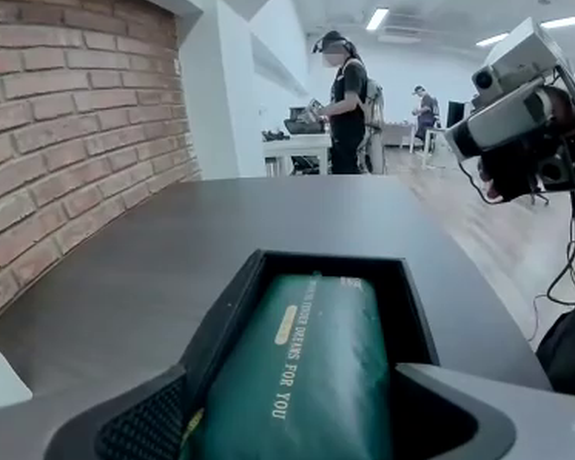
If I'm looking through this camera, how far away is point x=333, y=425? Round it.
Answer: 0.06 metres
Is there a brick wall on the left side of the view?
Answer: Yes, there is.
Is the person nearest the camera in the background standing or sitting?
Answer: Standing
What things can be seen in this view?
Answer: A green package, a black container, a dark table, a brick wall, two people, white tables, ceiling lights, robot equipment and cables
what depth is the packet near x=309, y=380 at
Round it.
Answer: 0.08 metres
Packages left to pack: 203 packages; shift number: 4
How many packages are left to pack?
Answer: There are 203 packages left to pack.
Need to know the nearer one: the black rectangular container near x=227, y=318 or point x=322, y=375.
Answer: point x=322, y=375
Q: distance between the packet near x=309, y=380 and the black rectangular container near x=227, y=318? Round it.
Answer: 0.07 metres
